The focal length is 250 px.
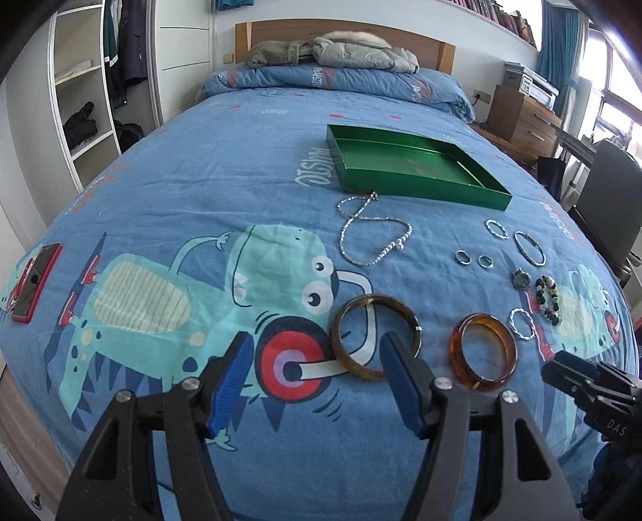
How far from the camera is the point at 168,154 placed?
0.425 metres

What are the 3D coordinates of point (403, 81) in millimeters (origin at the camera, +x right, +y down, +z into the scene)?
(466, -1025, 990)

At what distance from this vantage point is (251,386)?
0.162m

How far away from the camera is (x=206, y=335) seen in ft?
0.606

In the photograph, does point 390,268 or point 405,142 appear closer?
point 390,268

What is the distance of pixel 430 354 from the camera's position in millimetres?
181

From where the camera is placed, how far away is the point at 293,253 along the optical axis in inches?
9.45

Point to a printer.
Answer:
(529, 81)

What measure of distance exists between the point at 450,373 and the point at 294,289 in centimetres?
15.4

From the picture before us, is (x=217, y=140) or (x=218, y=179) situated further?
(x=217, y=140)

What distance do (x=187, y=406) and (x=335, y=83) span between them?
4.570ft

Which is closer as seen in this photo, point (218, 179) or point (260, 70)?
point (218, 179)

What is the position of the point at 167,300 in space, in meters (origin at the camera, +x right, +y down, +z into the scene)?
(-0.143, 0.029, 0.203)

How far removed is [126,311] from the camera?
0.190 m

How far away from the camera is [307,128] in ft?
1.633

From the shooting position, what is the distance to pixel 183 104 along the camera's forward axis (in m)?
1.150

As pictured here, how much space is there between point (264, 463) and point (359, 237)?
0.227m

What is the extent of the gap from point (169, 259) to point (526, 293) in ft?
1.365
